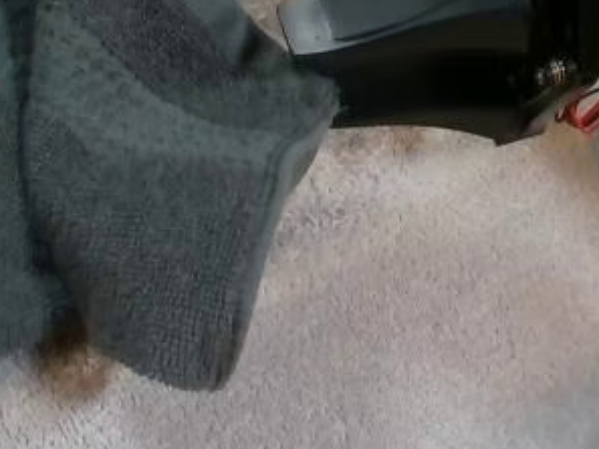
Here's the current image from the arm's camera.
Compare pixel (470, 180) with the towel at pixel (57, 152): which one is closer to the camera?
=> towel at pixel (57, 152)
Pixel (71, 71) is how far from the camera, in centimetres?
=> 35.4
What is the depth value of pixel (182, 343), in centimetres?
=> 32.3
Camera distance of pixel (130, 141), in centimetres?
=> 34.0
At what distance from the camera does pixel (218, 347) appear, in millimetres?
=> 321
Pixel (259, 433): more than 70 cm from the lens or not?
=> No.
